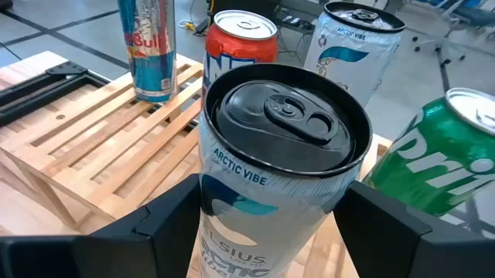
- Sideways distance, fingertips to the red Fanta can at pixel [241, 38] (metres)?
= left: 0.014
- Which way should you move, and how far in each direction, so you point directly at the blue Red Bull can at pixel [147, 15] (metres)?
= left: 0.103 / up: 0.084
- Does the green Sprite can at pixel [434, 168] appear on the left or right relative to the tool tip?
= right
- Which direction, up or down in its own view, must the hand go to point right at the red Fanta can at pixel [241, 38]?
= up
- Is the silver can at pixel [356, 35] left or right of the gripper, and by how much (metres)?
= right: 0.056
